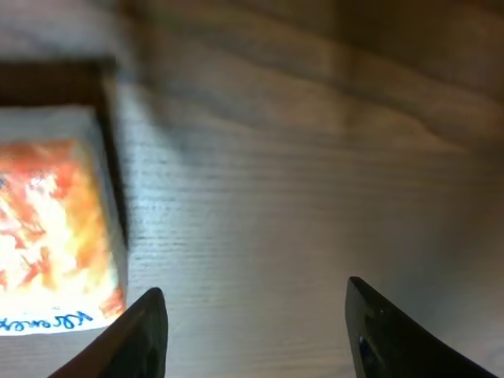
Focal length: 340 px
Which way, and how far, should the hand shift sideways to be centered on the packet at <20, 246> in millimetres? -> Left: 59 mm.
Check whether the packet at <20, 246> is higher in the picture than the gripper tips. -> Yes.
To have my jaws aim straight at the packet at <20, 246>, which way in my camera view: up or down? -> Up.
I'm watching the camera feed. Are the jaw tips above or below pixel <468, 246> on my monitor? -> Below.
